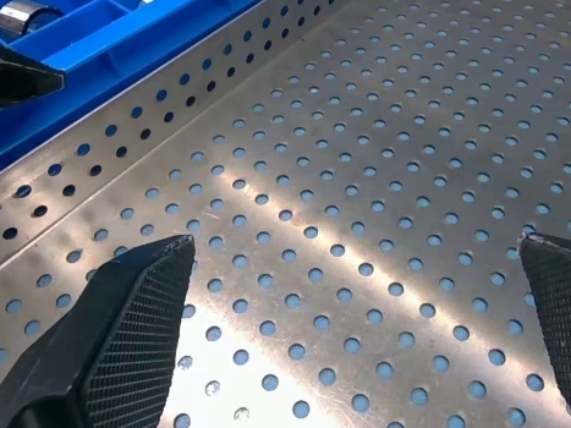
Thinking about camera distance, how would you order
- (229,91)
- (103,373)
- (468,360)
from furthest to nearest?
(229,91)
(468,360)
(103,373)

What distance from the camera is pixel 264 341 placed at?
0.207 metres

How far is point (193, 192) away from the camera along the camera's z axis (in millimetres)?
254

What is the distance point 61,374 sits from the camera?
0.198ft

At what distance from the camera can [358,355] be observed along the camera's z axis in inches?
7.92

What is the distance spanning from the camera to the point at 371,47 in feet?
1.038

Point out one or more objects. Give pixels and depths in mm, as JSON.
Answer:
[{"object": "steel tray", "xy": [406, 122], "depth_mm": 275}]

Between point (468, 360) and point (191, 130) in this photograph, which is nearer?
point (468, 360)

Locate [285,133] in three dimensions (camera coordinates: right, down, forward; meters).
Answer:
(0.000, -0.046, 0.274)

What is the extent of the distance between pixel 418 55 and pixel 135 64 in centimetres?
17.8

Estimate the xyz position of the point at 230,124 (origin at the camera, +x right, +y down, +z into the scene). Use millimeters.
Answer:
(-32, -52, 280)

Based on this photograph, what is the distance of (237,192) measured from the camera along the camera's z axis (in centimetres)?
25.1

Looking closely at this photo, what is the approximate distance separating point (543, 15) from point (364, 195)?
0.678 ft

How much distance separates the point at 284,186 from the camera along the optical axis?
0.829 ft

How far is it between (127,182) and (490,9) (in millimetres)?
275

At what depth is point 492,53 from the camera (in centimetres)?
30.6

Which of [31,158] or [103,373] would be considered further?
[31,158]
